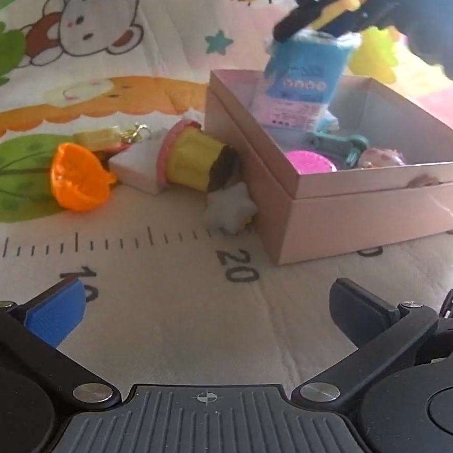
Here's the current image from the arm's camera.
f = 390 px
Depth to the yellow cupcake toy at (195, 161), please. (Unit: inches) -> roughly 10.8 in
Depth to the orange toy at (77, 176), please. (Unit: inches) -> roughly 11.0 in
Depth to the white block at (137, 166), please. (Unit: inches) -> roughly 11.8 in
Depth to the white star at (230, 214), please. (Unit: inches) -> roughly 10.3 in
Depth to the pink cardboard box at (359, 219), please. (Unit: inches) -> roughly 9.3 in
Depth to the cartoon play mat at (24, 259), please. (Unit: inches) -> roughly 9.0 in
